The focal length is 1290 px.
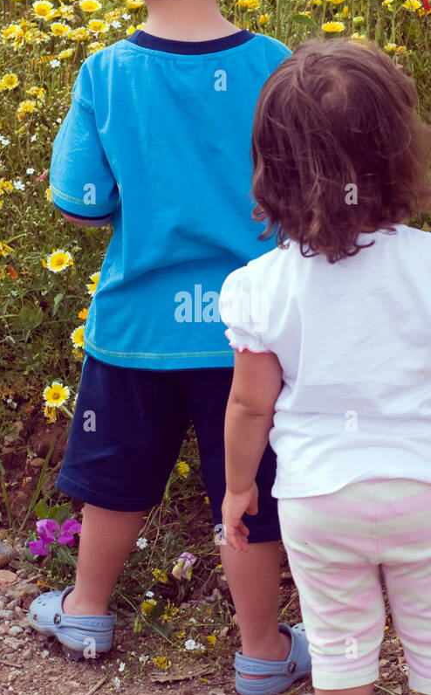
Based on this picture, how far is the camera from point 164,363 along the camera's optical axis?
230 centimetres

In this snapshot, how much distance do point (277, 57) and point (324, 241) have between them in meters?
0.57

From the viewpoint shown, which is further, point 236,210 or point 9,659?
point 9,659

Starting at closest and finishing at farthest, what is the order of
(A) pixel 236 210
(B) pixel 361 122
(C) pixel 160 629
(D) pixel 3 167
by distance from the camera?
(B) pixel 361 122
(A) pixel 236 210
(C) pixel 160 629
(D) pixel 3 167

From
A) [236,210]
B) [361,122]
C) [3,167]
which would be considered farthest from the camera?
[3,167]

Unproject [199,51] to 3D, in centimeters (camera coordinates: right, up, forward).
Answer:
(-3, 50, 219)

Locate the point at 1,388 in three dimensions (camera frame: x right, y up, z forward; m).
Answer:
(-0.54, -0.10, 3.25)

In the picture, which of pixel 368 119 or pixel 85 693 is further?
pixel 85 693

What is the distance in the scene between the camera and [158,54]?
220 cm

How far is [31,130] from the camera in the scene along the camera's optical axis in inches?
133

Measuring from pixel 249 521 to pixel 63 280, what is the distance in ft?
3.34

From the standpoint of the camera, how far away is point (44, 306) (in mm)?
3295

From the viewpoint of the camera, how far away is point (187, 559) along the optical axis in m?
2.79

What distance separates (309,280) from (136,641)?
46.5 inches

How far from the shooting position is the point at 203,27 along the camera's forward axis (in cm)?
221

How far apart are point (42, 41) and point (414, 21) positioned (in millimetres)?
984

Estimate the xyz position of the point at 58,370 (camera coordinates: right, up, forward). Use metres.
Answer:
(-0.39, -0.06, 3.24)

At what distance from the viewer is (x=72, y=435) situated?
8.31 ft

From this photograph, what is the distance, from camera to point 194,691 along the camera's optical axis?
2.57 meters

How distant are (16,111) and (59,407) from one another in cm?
81

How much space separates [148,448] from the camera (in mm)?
2455

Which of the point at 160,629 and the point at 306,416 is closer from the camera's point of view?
the point at 306,416

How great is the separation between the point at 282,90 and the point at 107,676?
136cm
